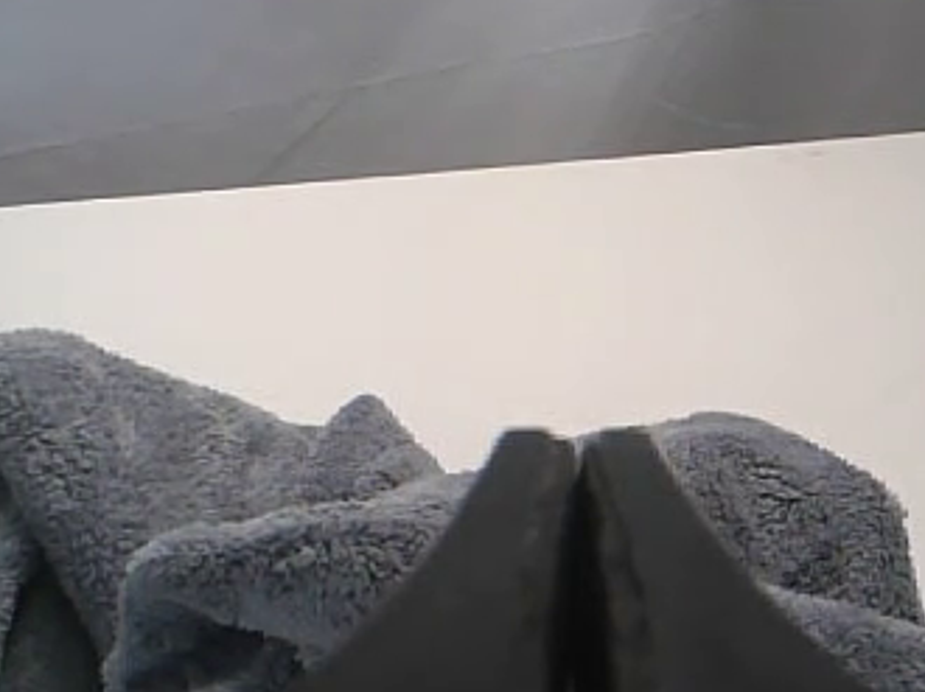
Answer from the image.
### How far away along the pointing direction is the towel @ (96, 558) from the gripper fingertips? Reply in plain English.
The along-axis distance from the fingertips to the towel @ (96, 558) works out to 10.0 cm.

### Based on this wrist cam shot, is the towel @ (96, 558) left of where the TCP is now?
Yes

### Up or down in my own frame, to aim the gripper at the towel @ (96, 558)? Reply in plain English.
In gripper coordinates, the vertical direction toward the towel @ (96, 558) is down.

